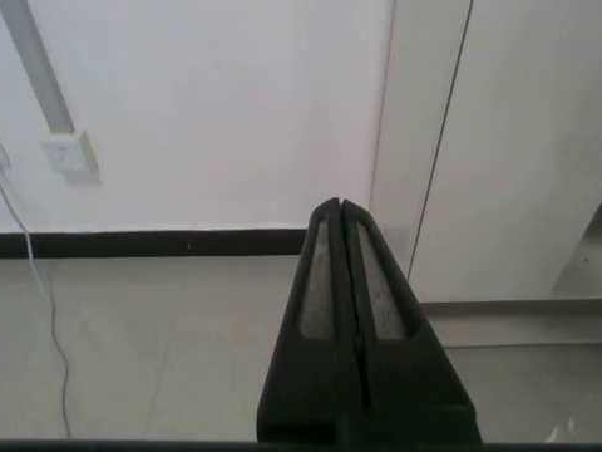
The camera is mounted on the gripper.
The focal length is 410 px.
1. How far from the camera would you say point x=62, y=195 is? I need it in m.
Estimated at 0.694 m.
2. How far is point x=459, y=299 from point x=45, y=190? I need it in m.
It comes to 0.677 m.
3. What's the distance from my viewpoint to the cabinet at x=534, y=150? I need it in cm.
41.7 cm, roughly.
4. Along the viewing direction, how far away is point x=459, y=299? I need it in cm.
It's about 56.3 cm away.
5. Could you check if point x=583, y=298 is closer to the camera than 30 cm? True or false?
false
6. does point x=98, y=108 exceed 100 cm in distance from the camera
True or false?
false
